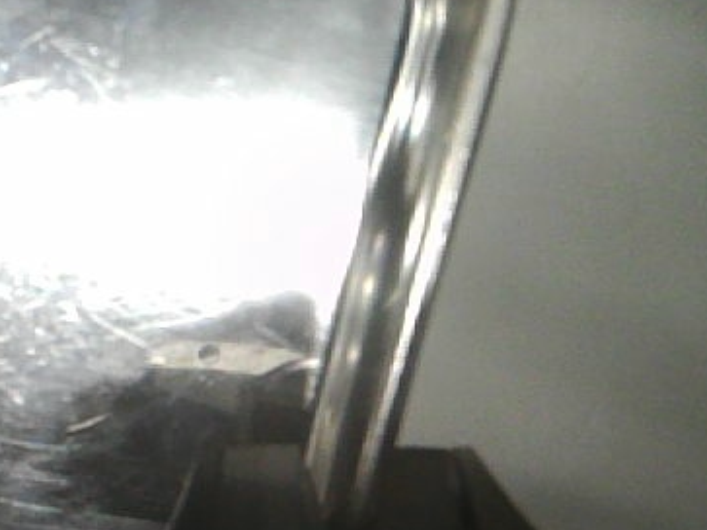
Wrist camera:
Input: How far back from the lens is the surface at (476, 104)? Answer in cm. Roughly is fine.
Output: That's 15 cm.
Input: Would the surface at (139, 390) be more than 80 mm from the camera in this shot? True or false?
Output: true
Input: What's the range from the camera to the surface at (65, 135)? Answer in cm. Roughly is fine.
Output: Roughly 14 cm from the viewpoint.
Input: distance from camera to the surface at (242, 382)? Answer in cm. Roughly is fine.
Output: Depth: 14 cm.
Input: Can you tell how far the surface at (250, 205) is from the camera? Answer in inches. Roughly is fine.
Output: 5 in.
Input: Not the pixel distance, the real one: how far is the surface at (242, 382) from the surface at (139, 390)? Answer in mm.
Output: Just about 15 mm.
